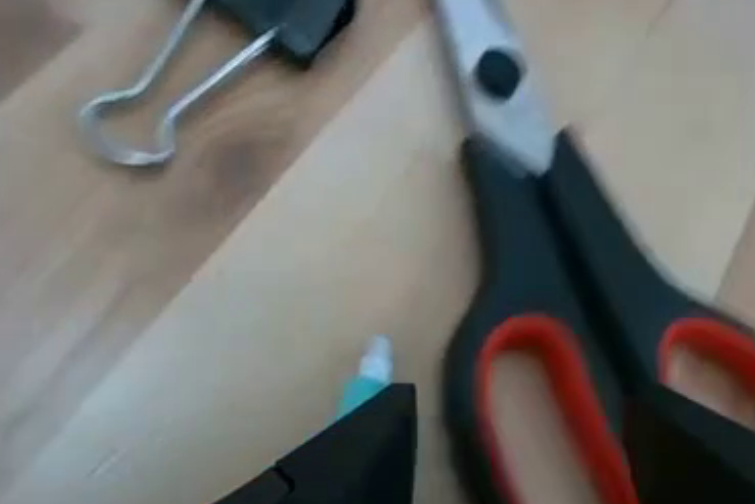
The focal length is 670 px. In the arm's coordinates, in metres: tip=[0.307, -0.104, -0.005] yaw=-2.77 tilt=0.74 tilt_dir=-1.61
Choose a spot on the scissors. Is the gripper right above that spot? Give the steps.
Scissors: pixel (592, 367)
Spot straight below the gripper: (509, 419)
Gap right in the picture ≈ 0.014 m
Gap up in the picture ≈ 0.009 m
Picture right, in the arm's axes = (cos(yaw), sin(yaw)) = (cos(-2.77), sin(-2.77)) = (-0.932, -0.363)
Picture up, in the arm's axes = (-sin(yaw), cos(yaw)) = (0.363, -0.932)
Move = gap right * picture right + gap up * picture up = 0.014 * (-0.932, -0.363) + 0.009 * (0.363, -0.932) = (-0.010, -0.013) m
Goal = tip + move = (0.307, -0.104) + (-0.010, -0.013) = (0.297, -0.117) m
Length of the move = sqrt((-0.010)^2 + (-0.013)^2) = 0.016 m
Lined up (within 0.02 m)? 0.016 < 0.02, so yes
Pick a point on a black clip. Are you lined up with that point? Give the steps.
Black clip: pixel (246, 7)
Spot straight below the gripper: (509, 419)
Gap right in the picture ≈ -0.051 m
Gap up in the picture ≈ 0.070 m
Picture right, in the arm's axes = (cos(yaw), sin(yaw)) = (cos(-2.77), sin(-2.77)) = (-0.932, -0.363)
Picture up, in the arm's axes = (-sin(yaw), cos(yaw)) = (0.363, -0.932)
Move = gap right * picture right + gap up * picture up = -0.051 * (-0.932, -0.363) + 0.070 * (0.363, -0.932) = (0.073, -0.047) m
Goal = tip + move = (0.307, -0.104) + (0.073, -0.047) = (0.380, -0.151) m
Length of the move = sqrt(0.073^2 + (-0.047)^2) = 0.087 m
Lined up (within 0.02 m)? 0.087 >= 0.02, so no
